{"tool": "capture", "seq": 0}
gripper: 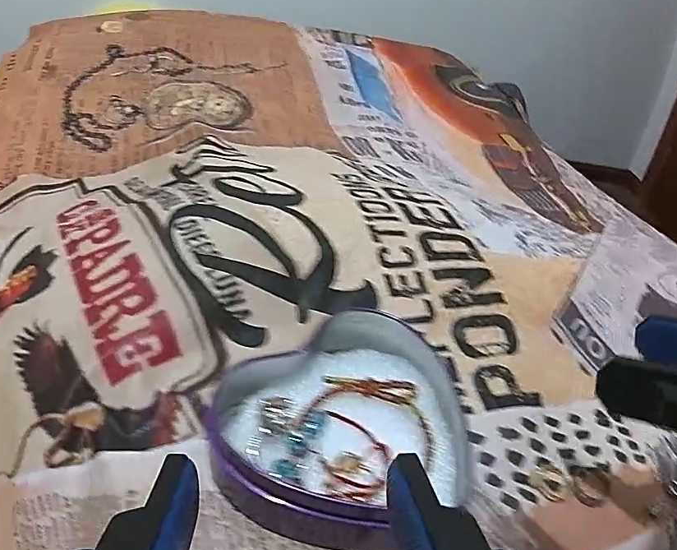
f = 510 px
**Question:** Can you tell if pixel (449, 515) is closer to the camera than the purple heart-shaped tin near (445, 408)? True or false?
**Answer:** True.

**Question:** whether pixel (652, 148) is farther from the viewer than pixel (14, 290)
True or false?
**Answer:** True.

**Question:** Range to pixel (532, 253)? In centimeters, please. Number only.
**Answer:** 33.8

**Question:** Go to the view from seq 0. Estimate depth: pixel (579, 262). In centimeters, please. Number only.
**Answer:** 34.2

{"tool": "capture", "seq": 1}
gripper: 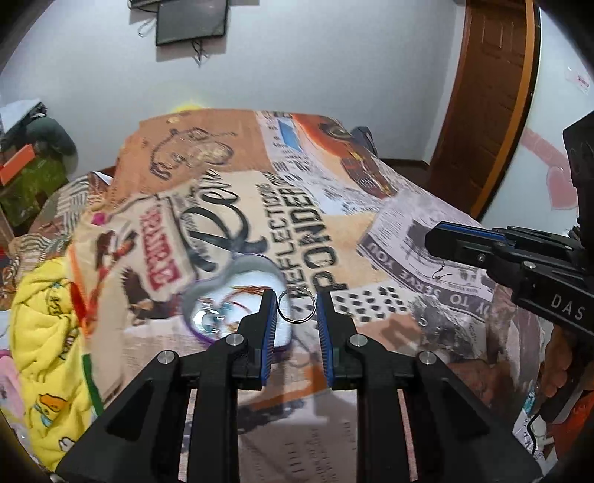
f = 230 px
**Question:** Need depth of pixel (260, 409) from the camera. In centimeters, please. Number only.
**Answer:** 14.0

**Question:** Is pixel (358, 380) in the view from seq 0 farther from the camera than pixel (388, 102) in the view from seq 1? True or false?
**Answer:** False.

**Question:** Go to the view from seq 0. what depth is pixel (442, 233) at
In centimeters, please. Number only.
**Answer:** 32.1

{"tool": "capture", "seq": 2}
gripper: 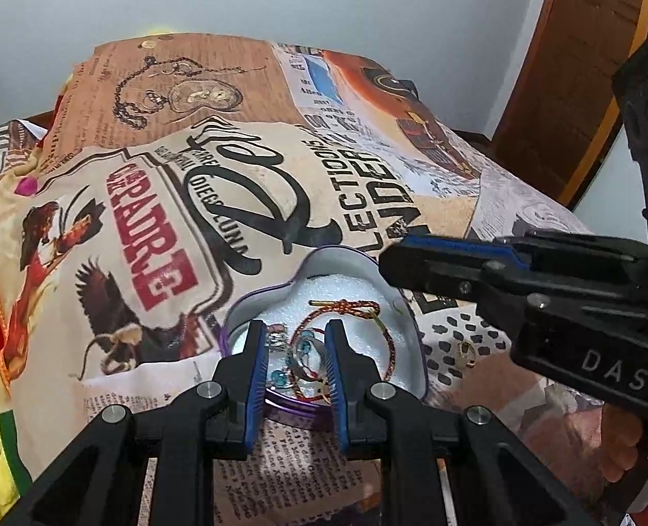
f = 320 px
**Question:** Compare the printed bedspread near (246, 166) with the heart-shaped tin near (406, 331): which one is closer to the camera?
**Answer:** heart-shaped tin

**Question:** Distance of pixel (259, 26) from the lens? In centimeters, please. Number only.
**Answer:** 105.8

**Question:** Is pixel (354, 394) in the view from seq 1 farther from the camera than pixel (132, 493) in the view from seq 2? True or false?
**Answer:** True.

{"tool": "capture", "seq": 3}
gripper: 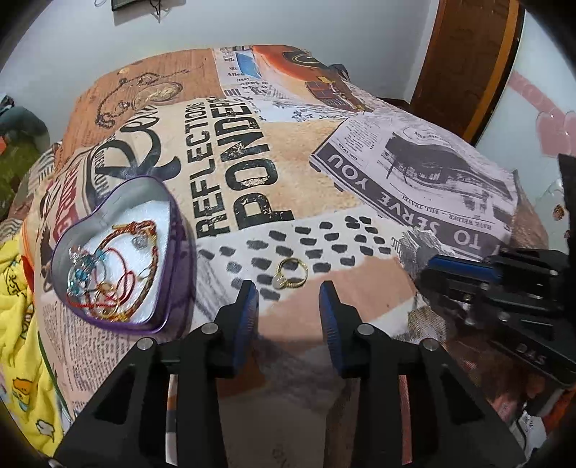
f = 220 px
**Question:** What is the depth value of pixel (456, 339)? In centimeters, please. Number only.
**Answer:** 11.3

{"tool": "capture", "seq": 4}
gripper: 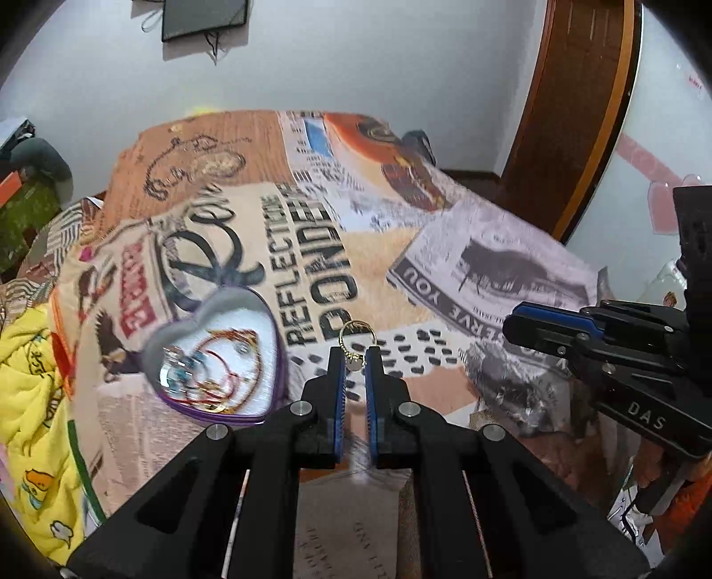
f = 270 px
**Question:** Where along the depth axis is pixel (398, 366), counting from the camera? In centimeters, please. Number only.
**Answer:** 20.8

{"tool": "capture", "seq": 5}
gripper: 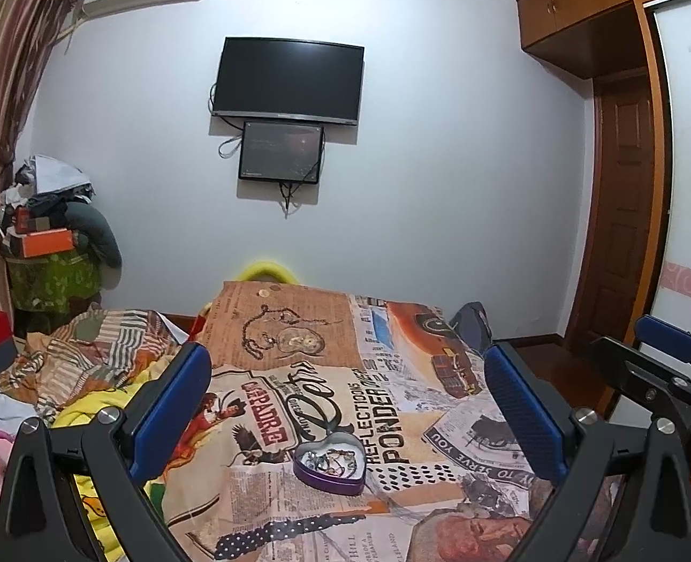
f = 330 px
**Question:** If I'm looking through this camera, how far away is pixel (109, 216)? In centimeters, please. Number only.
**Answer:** 147.2

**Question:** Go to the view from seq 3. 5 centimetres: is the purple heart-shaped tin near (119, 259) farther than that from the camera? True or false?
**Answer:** True.

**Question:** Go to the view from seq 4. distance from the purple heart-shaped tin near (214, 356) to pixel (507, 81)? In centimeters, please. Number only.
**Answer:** 225.7

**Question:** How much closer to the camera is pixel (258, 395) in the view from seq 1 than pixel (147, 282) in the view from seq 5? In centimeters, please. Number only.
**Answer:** 146.6

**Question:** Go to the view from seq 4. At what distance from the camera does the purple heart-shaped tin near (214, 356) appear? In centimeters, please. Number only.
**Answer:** 15.9

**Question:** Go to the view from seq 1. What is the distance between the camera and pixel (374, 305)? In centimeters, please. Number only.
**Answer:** 24.2

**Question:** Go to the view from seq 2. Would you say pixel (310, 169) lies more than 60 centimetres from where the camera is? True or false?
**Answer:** False.

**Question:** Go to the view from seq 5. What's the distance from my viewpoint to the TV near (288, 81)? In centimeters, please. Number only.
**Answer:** 138.7

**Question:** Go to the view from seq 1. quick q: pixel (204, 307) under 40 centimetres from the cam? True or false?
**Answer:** True.

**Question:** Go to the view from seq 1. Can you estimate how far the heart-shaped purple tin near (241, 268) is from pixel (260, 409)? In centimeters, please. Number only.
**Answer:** 13.3

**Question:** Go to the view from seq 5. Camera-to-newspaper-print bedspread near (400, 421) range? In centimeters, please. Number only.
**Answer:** 52.0

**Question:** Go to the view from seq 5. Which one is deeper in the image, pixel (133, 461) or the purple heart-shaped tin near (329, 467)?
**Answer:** purple heart-shaped tin near (329, 467)

